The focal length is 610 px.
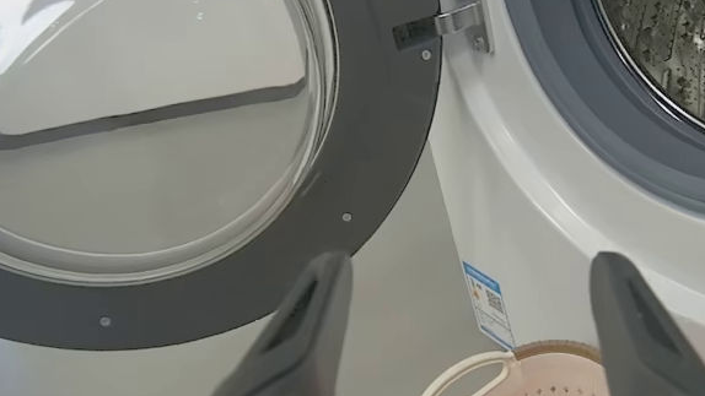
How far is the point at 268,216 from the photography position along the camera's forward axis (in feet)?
1.544

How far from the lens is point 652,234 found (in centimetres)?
39.7

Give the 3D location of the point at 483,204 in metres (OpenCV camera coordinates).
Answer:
(0.122, 0.006, 0.547)

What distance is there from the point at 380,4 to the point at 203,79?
0.131 metres

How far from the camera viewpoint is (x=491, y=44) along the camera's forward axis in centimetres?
44.9

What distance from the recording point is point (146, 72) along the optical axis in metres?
0.393

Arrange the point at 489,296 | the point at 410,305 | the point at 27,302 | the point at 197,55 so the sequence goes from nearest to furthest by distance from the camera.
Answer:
the point at 197,55
the point at 27,302
the point at 489,296
the point at 410,305

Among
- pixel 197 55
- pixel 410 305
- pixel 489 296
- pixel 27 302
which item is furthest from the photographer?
pixel 410 305

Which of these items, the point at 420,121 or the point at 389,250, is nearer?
the point at 420,121

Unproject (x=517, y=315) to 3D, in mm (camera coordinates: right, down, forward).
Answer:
(169, 121, 599)

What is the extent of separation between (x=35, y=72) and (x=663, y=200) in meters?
0.401

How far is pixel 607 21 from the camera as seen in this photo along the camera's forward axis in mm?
427

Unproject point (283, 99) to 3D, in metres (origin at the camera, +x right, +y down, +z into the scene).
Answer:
(-0.047, -0.069, 0.430)

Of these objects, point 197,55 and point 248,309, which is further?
point 248,309

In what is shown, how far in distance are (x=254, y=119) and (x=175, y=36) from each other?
0.075m

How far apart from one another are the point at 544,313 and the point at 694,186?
235mm

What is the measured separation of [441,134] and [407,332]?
0.322 m

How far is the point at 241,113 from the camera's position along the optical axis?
0.425 metres

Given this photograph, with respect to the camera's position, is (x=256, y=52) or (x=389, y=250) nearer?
(x=256, y=52)

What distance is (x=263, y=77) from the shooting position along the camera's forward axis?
0.418 metres

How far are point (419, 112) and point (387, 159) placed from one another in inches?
1.81

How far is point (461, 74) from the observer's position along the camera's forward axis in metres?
0.484

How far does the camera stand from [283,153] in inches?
17.74
